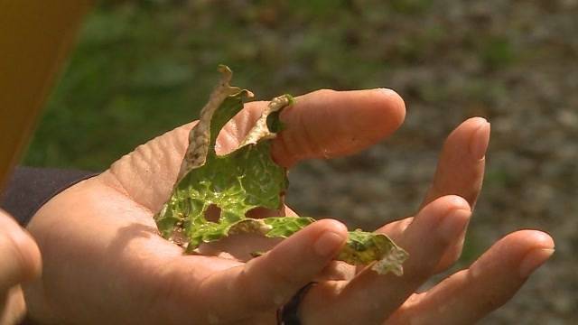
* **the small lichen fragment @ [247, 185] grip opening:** 61 mm
